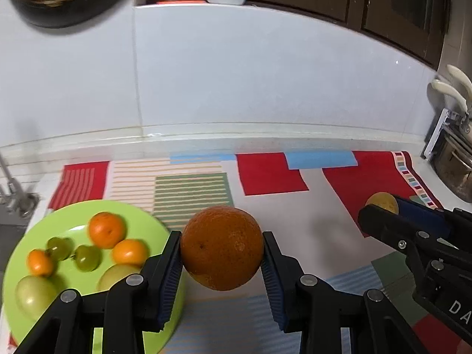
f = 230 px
grip width for the round orange fruit at pixel column 222, row 239:
3.8 cm
the round orange fruit at pixel column 222, row 239 camera depth:
9.6 cm
